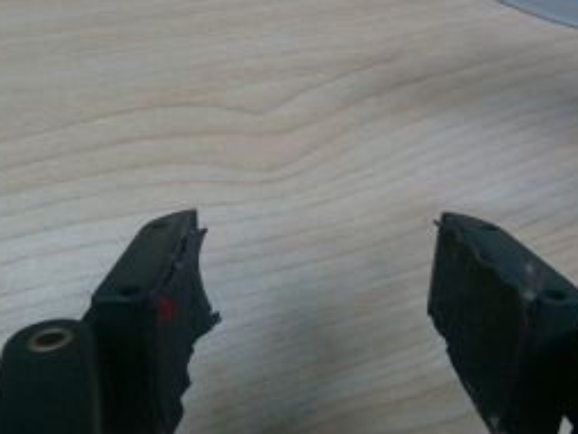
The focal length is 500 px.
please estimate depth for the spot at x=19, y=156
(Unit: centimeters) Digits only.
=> 15.9
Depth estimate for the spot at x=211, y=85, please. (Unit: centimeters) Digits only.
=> 18.0
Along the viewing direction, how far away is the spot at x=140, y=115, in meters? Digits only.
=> 0.171
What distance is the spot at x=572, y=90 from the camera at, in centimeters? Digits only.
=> 18.8
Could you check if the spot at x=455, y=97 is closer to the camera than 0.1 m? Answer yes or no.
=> No
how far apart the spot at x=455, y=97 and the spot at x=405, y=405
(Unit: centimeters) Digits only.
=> 11.3
